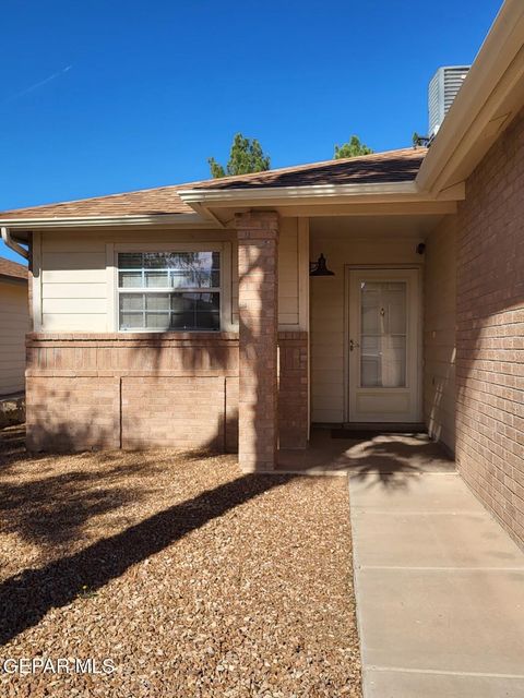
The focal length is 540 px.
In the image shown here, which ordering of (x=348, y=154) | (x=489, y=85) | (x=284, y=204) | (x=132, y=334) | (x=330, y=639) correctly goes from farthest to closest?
(x=348, y=154) → (x=132, y=334) → (x=284, y=204) → (x=489, y=85) → (x=330, y=639)

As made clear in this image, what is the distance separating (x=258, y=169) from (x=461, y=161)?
1923 cm

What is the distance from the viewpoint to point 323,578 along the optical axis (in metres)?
3.36

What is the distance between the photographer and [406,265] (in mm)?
8109

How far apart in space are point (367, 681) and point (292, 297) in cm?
490

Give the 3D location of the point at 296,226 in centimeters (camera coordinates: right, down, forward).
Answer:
(43, -155, 676)

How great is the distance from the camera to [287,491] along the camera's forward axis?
5156 millimetres

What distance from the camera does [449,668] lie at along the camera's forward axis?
243 centimetres

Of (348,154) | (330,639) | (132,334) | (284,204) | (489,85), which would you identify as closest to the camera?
(330,639)

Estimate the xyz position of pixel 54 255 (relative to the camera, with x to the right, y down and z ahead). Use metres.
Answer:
(-2.84, -1.27, 7.33)

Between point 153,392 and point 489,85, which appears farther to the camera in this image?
point 153,392

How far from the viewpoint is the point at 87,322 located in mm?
7301

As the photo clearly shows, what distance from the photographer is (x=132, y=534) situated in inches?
163

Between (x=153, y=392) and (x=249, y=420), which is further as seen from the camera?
(x=153, y=392)

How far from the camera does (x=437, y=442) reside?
23.0 ft

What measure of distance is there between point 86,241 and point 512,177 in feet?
17.7

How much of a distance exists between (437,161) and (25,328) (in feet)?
43.1

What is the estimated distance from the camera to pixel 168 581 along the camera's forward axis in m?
3.33

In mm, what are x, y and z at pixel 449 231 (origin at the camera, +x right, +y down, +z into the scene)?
(2233, -1400, 6402)

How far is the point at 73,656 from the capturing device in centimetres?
256

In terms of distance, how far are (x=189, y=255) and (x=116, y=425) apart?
2491 millimetres

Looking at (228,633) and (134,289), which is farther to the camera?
(134,289)

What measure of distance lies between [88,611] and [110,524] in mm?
1457
